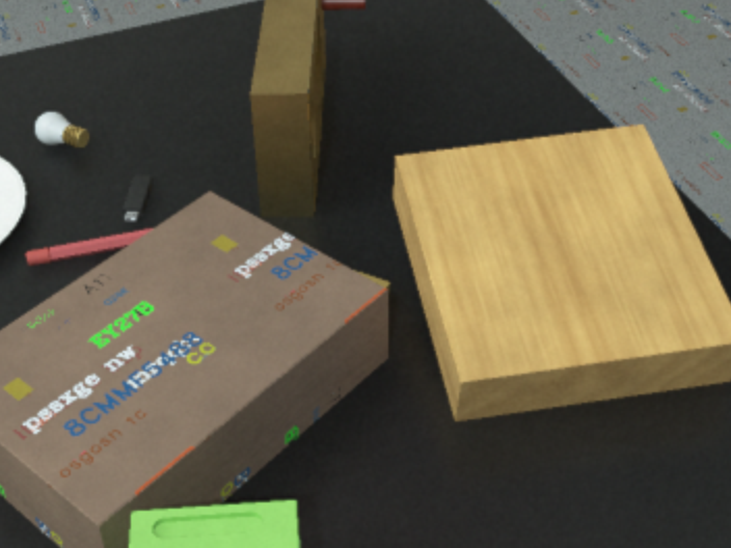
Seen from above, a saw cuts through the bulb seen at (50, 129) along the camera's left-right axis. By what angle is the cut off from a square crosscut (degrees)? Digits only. 61
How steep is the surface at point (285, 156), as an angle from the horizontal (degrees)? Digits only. 90
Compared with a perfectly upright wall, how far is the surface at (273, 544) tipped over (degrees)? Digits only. 90
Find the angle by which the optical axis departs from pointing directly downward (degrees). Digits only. 48
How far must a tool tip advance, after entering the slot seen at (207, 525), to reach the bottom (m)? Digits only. 0.003
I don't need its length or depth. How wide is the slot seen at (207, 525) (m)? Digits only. 0.011
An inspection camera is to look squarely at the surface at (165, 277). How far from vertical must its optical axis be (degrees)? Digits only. 0
